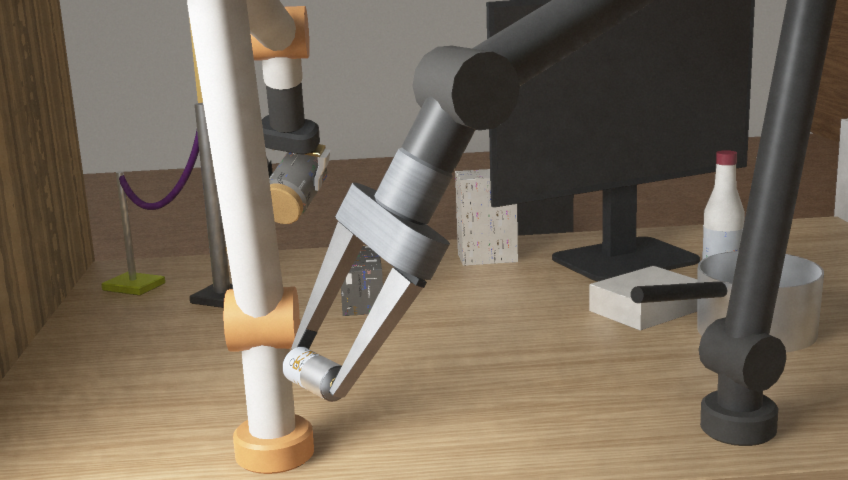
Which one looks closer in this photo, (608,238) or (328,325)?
(328,325)

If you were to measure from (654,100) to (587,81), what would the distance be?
0.471 feet

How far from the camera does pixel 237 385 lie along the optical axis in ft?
4.50

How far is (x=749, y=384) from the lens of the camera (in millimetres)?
1133

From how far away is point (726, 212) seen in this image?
1563 mm

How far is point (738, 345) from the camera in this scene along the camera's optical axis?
44.72 inches

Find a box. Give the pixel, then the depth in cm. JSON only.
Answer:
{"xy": [639, 315], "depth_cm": 149.7}

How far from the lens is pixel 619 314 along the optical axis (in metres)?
1.53

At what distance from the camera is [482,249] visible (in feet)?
5.99

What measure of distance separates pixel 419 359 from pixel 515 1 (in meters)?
0.58

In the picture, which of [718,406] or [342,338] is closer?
[718,406]

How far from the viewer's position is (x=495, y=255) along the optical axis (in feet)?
6.01

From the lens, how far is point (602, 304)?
1560 millimetres

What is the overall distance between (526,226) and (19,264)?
285.4 cm

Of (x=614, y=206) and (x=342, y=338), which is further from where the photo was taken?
(x=614, y=206)

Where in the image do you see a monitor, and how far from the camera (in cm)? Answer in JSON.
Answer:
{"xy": [627, 120], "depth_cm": 174.8}

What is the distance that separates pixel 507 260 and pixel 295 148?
0.54 meters

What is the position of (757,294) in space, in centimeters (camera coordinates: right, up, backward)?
(36.6, -6.0, -112.9)

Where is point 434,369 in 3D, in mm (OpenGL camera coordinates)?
(14, -176, -1398)
